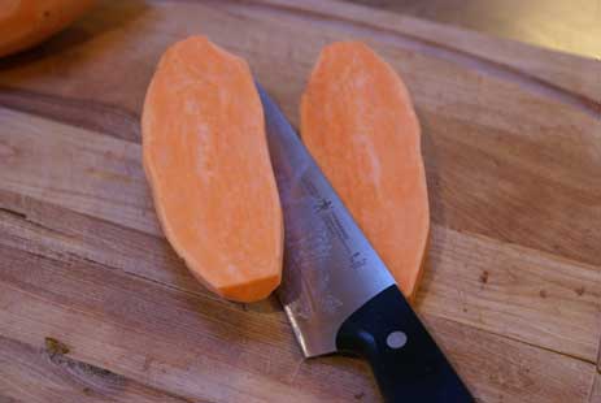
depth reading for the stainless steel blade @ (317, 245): 0.576 meters
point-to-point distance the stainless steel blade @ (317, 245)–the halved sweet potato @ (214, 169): 0.068 meters
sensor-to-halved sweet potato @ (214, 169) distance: 0.582 meters
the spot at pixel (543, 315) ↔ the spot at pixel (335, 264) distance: 0.111 meters
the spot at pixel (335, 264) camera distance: 0.567 meters
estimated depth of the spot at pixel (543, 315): 0.568 meters
